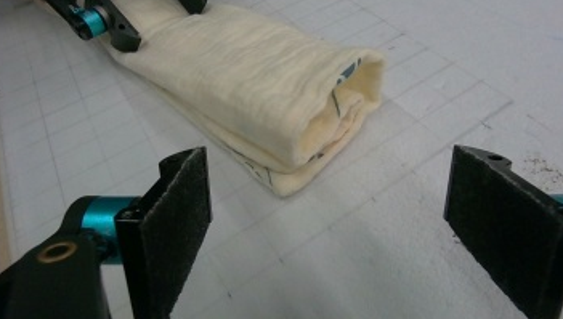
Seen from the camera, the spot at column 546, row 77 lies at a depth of 18.1 cm.
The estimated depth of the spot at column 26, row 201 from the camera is 17.3 cm.
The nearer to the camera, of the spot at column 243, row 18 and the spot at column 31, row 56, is the spot at column 243, row 18.
